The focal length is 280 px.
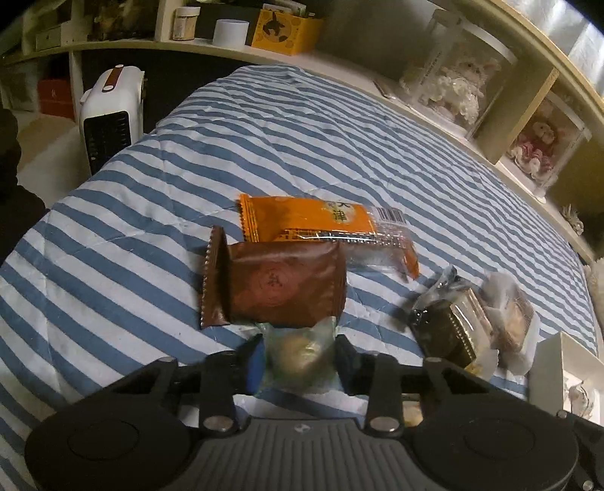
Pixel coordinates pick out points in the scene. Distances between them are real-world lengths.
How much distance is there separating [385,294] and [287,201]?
3.73 inches

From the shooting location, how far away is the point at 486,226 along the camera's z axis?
0.970 ft

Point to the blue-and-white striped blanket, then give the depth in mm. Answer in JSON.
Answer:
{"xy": [302, 125], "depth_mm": 261}

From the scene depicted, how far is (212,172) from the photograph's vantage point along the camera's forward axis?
0.19 meters

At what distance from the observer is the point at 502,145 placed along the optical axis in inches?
14.58

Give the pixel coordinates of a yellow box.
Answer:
(286, 30)

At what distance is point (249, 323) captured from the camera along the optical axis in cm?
15.2

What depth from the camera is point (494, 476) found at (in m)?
0.04

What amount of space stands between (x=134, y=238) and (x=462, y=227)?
1.015 feet

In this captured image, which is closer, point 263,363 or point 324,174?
point 263,363

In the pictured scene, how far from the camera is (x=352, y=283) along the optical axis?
0.630ft

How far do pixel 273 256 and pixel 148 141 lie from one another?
6.34 inches

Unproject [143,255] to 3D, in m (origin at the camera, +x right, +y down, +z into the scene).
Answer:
(-0.092, -0.011, 0.145)

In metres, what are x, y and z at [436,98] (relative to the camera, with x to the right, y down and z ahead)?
(0.235, -0.308, 0.379)

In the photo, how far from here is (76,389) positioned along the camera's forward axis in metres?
0.10

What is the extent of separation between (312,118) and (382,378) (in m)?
0.28

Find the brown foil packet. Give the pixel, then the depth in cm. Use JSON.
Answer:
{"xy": [279, 286], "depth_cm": 15.2}

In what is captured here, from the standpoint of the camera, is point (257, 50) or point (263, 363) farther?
point (257, 50)

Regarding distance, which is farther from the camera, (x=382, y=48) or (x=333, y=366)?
(x=382, y=48)

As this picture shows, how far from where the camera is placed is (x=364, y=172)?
255 mm

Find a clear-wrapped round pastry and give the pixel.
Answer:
(509,321)

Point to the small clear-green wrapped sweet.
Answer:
(299, 353)
